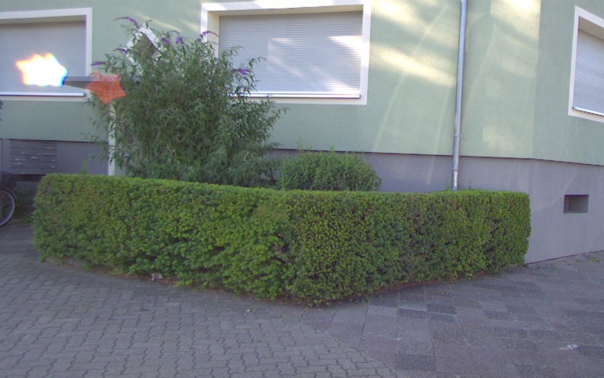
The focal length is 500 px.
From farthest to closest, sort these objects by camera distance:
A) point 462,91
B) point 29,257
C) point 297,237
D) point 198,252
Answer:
point 462,91, point 29,257, point 198,252, point 297,237

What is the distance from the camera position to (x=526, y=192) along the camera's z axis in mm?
6913

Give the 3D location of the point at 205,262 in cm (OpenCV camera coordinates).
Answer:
(-95, 71, 517)

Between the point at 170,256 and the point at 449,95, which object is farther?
the point at 449,95

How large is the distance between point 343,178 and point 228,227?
1.89 metres

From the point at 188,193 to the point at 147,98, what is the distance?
1733 millimetres

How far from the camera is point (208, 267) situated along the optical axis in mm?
5440

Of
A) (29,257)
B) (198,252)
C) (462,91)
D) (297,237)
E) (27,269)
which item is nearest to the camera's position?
(297,237)

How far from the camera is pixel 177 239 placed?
17.9 feet

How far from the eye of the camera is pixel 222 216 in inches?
201

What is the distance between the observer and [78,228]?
19.5 feet

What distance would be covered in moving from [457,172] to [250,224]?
3931 mm

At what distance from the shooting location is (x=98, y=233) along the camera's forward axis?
5.75 metres

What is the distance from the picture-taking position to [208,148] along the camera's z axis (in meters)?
6.56

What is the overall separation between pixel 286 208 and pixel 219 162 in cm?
158

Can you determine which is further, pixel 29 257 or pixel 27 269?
pixel 29 257

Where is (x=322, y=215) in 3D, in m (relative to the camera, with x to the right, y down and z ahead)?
(0.21, 0.25, 4.88)

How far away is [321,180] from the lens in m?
6.24

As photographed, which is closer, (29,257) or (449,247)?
(449,247)

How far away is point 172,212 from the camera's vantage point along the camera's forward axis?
17.4ft

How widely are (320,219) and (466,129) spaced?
3.86 meters

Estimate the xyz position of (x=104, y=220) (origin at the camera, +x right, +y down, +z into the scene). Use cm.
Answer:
(-210, 32, 566)

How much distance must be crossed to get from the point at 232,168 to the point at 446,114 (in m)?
3.57
